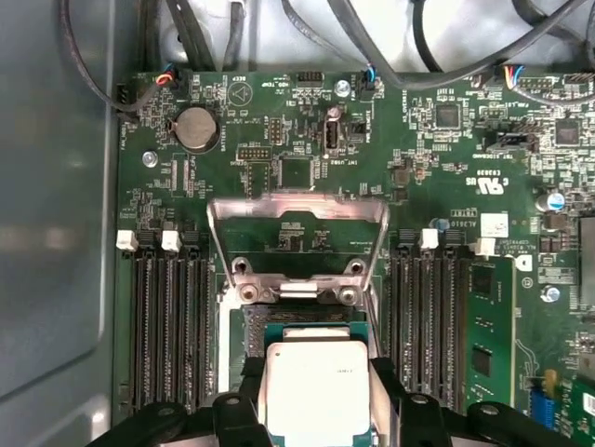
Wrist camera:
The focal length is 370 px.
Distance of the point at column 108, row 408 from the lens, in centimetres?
About 17.8 cm
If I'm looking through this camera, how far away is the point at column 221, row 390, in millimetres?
About 177 mm
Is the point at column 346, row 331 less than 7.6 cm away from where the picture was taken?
No
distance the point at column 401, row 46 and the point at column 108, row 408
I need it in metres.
About 0.235 m
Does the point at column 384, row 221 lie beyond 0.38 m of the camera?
No
